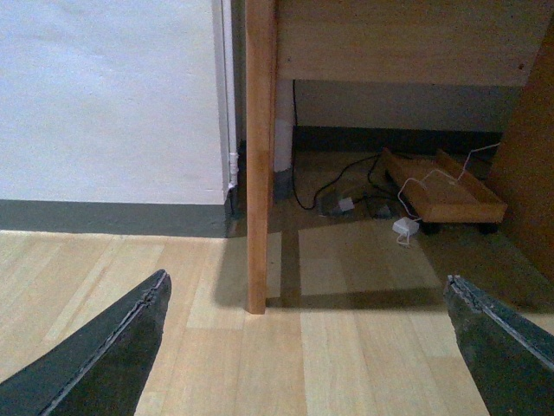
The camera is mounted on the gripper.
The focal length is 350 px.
> Taking 140 centimeters as the threshold, is the floor located at (346, 347) beyond it from the camera? Reply YES or NO.
NO
> Taking 50 centimeters as the threshold, is the point at (327, 335) beyond it from the camera? Reply YES or NO.
YES
> Taking 40 centimeters as the threshold, is the point at (52, 20) beyond it from the camera? Reply YES or NO.
YES
> Taking 100 centimeters as the threshold, is the point at (196, 118) beyond it from the camera? Reply YES or NO.
NO
> Taking 78 centimeters as the threshold, is the point at (320, 384) beyond it from the camera? Reply YES or NO.
NO
